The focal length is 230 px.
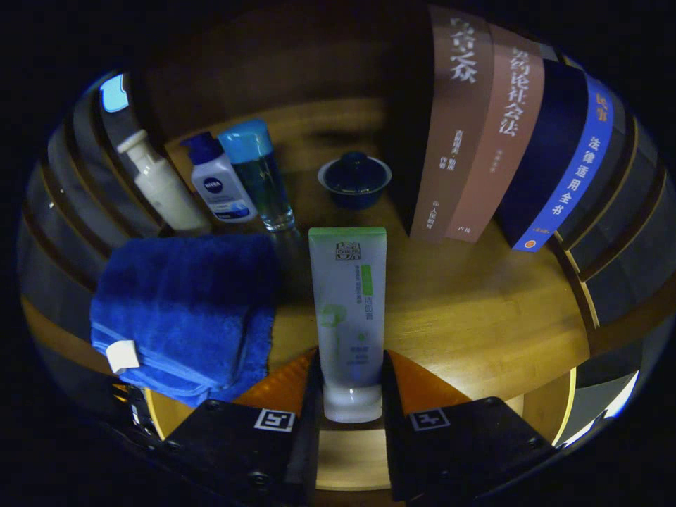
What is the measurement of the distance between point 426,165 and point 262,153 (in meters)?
0.128

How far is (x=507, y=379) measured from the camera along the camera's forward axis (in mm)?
124

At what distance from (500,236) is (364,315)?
20.8 centimetres

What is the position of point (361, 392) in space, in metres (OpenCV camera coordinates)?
(0.012, 0.089, 0.106)

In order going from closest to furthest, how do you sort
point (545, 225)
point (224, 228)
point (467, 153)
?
1. point (467, 153)
2. point (545, 225)
3. point (224, 228)

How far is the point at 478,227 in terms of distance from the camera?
0.195 meters

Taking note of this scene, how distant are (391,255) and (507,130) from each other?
0.165 metres

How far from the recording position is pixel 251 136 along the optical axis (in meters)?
0.148

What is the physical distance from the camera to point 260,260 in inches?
7.04

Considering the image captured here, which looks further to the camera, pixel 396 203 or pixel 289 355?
pixel 396 203

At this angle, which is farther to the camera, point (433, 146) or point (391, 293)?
point (391, 293)

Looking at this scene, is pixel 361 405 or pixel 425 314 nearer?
pixel 361 405

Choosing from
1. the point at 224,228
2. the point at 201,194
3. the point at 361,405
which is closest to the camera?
the point at 361,405

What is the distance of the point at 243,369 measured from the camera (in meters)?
0.141

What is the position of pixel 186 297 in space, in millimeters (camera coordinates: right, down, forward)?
(-112, 35, 140)

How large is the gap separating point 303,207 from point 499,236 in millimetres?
235

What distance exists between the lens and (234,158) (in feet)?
0.520

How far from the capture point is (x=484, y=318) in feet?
0.538

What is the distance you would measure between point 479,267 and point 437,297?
2.41 inches

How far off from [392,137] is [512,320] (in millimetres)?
287

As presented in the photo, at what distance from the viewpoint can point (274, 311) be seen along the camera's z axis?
0.193 meters

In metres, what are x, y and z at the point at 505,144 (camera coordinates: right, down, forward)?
(0.114, -0.091, 0.111)

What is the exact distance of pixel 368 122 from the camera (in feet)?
0.823
